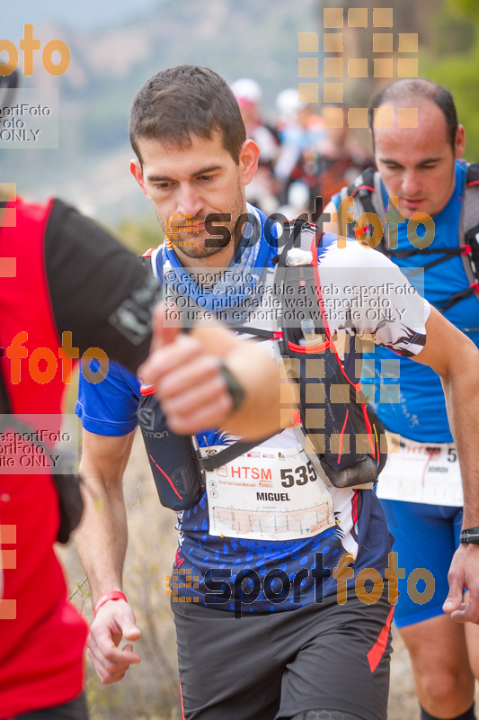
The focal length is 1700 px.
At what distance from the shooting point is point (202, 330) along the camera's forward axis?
2855 mm

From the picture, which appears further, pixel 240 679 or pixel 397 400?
pixel 397 400

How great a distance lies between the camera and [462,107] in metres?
25.3

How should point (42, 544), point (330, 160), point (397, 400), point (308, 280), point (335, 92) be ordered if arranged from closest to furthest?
1. point (42, 544)
2. point (308, 280)
3. point (397, 400)
4. point (335, 92)
5. point (330, 160)

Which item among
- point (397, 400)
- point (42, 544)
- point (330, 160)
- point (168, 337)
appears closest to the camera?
point (168, 337)

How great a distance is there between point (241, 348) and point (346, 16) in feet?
166

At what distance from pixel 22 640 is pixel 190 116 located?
2281 millimetres

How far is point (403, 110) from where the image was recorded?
7.54 metres

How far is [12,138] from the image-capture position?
550 cm

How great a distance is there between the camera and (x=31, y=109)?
5742 millimetres

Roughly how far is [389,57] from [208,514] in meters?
34.4

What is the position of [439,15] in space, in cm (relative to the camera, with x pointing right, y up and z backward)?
(558, 962, -4766)

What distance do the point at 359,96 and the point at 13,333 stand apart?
140ft

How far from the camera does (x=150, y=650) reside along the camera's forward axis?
8891 millimetres

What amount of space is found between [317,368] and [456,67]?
22645 mm

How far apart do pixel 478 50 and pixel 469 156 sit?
3.25 m

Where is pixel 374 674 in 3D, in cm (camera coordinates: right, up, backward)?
(36, -83, -452)

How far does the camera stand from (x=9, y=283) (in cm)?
287

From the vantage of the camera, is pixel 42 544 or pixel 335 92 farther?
pixel 335 92

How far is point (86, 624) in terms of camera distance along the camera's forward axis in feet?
11.4

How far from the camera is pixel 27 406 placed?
3.04m

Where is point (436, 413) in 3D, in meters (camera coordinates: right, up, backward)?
(0.80, -0.22, -6.95)

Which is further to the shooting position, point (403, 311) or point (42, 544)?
point (403, 311)
